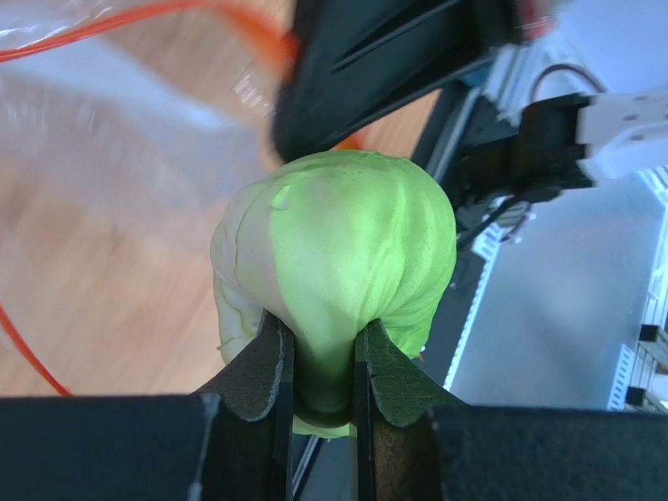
Straight-line distance, the green ball at (339, 250) to the spot at (130, 31)?
=> 0.320 m
Where along the depth axis is the green ball at (339, 250), counting from the camera?
=> 0.111 m
Need the camera-distance difference: the spot at (565, 28) minus the spot at (130, 31).
=> 0.320 m
Judging from the image, how far is the spot at (565, 28) from the spot at (54, 161)?
=> 0.686 m
Which is closer to the camera if you compare the spot at (534, 138) and the spot at (506, 89)?
=> the spot at (534, 138)
Camera distance of the spot at (76, 264)?
=> 0.312 m
Work out how far the spot at (76, 264) is from the spot at (119, 244).
=> 0.031 m
Estimate the distance that separates the spot at (506, 89) and the spot at (534, 138).
=> 0.186 m
